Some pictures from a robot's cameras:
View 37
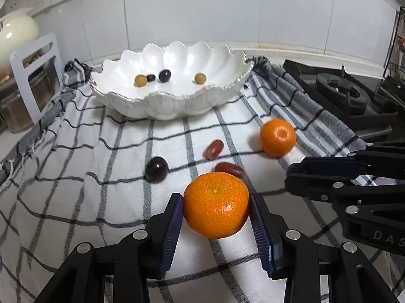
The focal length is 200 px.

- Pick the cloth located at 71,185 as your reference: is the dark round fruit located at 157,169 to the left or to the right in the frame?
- right
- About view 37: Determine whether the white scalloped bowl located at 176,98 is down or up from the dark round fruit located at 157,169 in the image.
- up
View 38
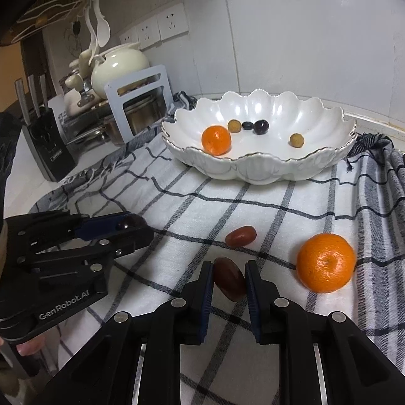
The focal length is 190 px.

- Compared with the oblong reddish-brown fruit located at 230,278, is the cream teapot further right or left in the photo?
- left
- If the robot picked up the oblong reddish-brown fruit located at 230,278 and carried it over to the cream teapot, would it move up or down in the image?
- up
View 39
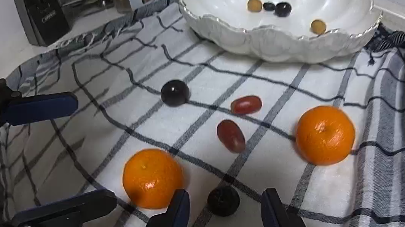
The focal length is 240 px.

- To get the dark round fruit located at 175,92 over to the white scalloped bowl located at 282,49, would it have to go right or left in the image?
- right
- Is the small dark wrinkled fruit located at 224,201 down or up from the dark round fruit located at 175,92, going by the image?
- down
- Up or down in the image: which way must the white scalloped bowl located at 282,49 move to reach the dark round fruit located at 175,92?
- down
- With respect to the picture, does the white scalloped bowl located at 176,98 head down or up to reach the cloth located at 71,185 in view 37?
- down
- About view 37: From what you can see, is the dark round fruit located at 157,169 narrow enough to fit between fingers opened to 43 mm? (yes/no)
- yes
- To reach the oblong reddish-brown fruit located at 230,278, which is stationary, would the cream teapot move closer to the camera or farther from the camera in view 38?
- closer
